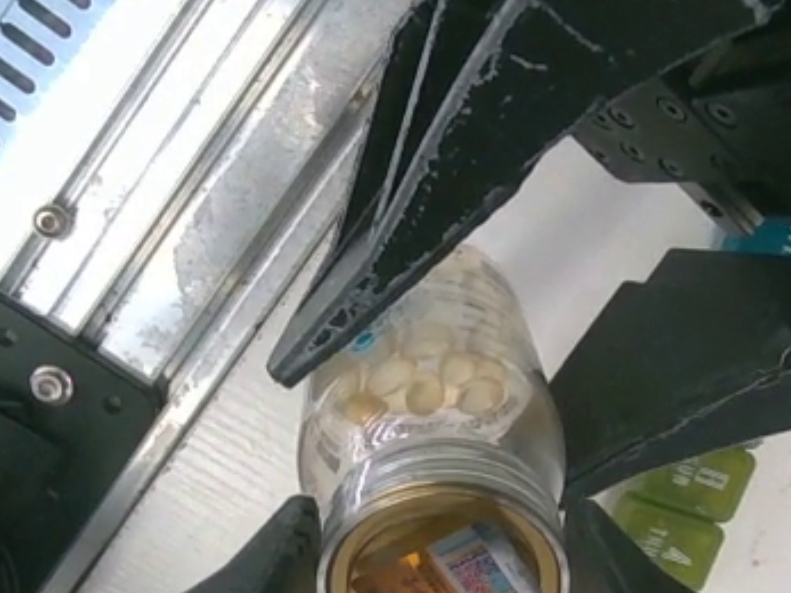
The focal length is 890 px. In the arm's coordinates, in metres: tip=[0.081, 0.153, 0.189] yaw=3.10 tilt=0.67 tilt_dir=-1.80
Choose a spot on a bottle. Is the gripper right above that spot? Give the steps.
Bottle: at (431, 455)
Spot straight below the gripper: (448, 519)
Error right in the picture: about -0.004 m
Error up in the picture: about 0.014 m
Picture right, in the arm's axes = (cos(yaw), sin(yaw)) = (cos(3.10), sin(3.10)) = (-0.999, 0.042)
Picture up, in the arm's axes = (-sin(yaw), cos(yaw)) = (-0.042, -0.999)
Move = error right * picture right + error up * picture up = -0.004 * (-0.999, 0.042) + 0.014 * (-0.042, -0.999) = (0.003, -0.014) m
New position = tip + move = (0.081, 0.153) + (0.003, -0.014) = (0.084, 0.139) m
Length of the move = sqrt(0.003^2 + (-0.014)^2) = 0.014 m
Lined up (within 0.02 m)? 0.014 < 0.02, so yes
